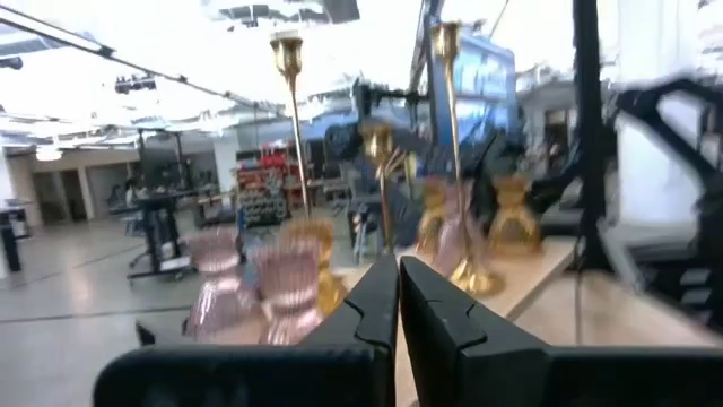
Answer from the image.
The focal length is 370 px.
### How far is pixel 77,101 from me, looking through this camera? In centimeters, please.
approx. 397 cm

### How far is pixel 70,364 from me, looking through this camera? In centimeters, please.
approx. 210 cm

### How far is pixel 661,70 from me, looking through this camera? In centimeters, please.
approx. 356 cm

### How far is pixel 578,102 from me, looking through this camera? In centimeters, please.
approx. 70 cm

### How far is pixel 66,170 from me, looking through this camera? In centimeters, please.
approx. 417 cm

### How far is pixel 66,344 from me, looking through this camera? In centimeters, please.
approx. 232 cm

